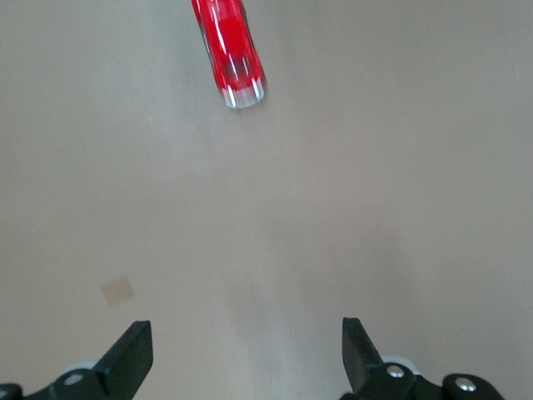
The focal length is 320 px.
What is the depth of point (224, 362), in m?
0.34
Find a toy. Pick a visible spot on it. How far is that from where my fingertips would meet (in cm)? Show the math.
Where the fingertips would meet: pixel (248, 325), depth: about 16.4 cm
Toy: pixel (229, 55), depth: about 29.9 cm
Forward = object depth - fingertip depth = 29.9 - 16.4 = 13.5 cm
Right of the fingertips: about -2.7 cm
Down from the fingertips: about -20.0 cm
Distance = sqrt(forward^2 + right^2 + down^2) = sqrt(13.5^2 + (-2.7)^2 + (-20.0)^2) = 24.3 cm
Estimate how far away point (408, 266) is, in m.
0.34
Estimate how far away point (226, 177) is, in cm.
32.7
